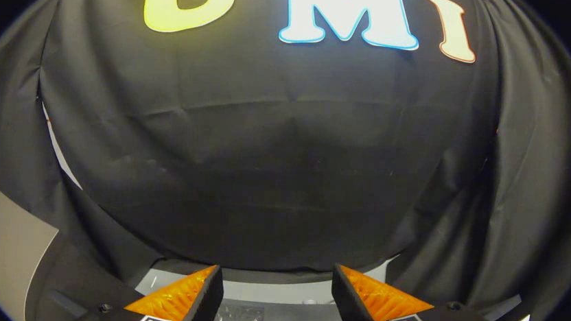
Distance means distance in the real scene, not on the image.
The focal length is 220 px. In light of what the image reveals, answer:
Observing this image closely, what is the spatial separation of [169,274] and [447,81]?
57.36 inches

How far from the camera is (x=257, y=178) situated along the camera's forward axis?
0.675 metres

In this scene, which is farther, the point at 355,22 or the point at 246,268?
the point at 246,268

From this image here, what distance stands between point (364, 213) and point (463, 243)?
0.437m

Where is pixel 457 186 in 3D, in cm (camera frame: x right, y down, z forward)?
(68.4, 9.3, 69.6)

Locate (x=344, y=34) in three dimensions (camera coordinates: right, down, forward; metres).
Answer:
(0.147, -0.367, 0.465)

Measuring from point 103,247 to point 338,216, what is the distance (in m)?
1.005

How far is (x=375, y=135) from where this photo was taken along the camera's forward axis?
59.0cm

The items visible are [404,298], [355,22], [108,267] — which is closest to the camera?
[404,298]

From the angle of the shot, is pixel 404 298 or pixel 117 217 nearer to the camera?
pixel 404 298

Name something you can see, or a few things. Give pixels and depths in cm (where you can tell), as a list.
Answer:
- black cloth wall [275,167]: 65.3 cm
- pale grey panel [12,256]
- white washing machine [275,291]: 84.4 cm

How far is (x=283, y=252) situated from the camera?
84.2 centimetres

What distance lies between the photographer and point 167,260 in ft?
3.072

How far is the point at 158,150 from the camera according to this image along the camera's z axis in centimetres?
64.8

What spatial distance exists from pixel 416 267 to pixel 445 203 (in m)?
0.353

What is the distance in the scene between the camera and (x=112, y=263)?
2.274 ft

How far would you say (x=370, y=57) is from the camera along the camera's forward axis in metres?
0.488

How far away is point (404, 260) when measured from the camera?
844 millimetres
